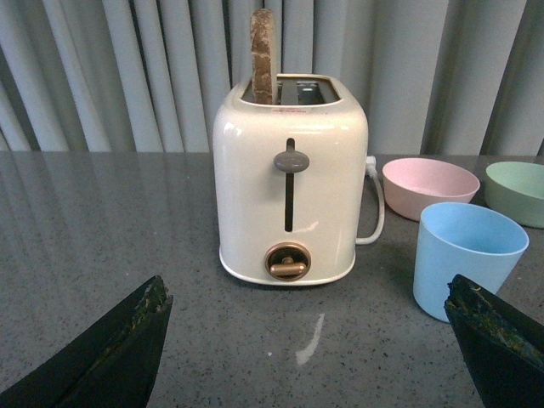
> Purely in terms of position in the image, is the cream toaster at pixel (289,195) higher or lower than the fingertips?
Higher
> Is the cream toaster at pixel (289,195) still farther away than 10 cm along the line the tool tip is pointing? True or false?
True
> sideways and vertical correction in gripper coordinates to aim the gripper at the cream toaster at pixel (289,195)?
Right by 0.5 cm and down by 5.1 cm
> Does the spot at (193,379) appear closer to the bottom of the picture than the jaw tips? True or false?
True
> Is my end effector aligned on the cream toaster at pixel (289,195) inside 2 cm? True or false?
False
